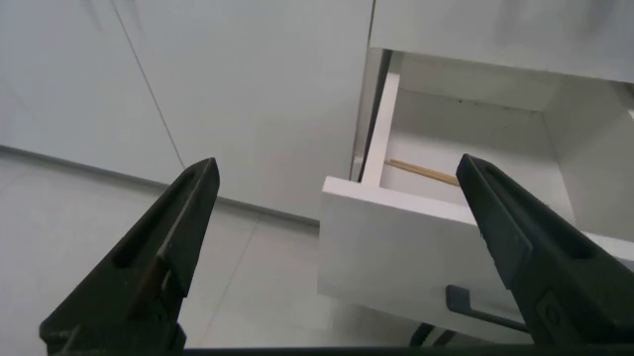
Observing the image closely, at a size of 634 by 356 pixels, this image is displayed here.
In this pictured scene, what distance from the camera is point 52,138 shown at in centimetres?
72.4

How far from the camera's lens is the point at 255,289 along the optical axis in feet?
2.17

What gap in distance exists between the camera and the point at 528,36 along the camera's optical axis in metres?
0.34

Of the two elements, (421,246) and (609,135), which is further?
(609,135)

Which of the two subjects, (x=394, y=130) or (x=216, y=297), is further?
(x=216, y=297)

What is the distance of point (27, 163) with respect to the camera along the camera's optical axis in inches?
34.95

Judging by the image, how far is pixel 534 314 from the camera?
8.3 centimetres

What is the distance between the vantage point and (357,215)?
0.849ft

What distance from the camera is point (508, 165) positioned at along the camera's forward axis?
0.50m

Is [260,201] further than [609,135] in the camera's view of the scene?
Yes

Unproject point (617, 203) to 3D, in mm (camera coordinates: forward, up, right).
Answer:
(387, -24, 376)

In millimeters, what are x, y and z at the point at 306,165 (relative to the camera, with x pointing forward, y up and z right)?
(582, 32, -13)

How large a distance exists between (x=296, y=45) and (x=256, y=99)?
11.6cm

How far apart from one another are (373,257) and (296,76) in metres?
0.28

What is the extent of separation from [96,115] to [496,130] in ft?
2.46

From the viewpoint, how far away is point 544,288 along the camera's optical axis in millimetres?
79

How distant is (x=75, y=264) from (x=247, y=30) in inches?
25.88

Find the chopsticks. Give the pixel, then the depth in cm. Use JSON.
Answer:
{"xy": [421, 171], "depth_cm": 48.5}
